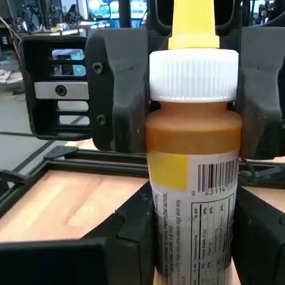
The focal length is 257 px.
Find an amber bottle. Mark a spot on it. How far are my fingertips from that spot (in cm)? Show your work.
Where the fingertips would meet: at (190, 190), depth: about 11.0 cm
Amber bottle: at (193, 158), depth: about 7.2 cm
Ahead = object depth - fingertip depth = 7.2 - 11.0 = -3.8 cm
Right of the fingertips: about -0.3 cm
Down from the fingertips: about -1.5 cm
Distance = sqrt(ahead^2 + right^2 + down^2) = sqrt((-3.8)^2 + (-0.3)^2 + (-1.5)^2) = 4.1 cm
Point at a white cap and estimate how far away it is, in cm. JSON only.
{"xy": [158, 79], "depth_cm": 7.3}
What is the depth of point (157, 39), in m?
0.140
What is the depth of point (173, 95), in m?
0.071
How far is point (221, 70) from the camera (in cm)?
6.9
